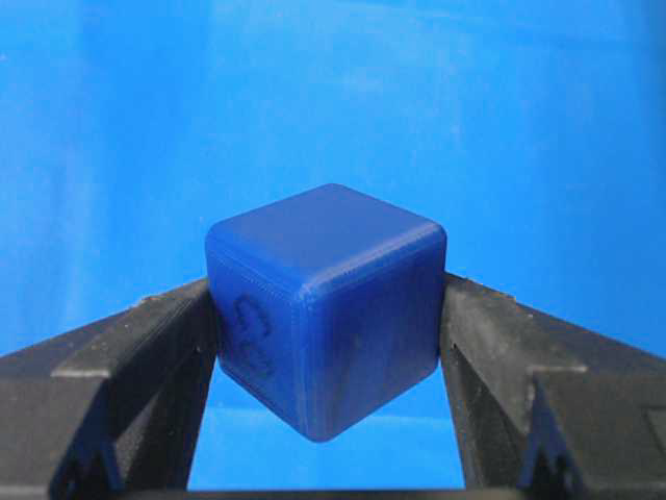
1. What width must the gripper clear to close on the blue block (cm)?
4.8
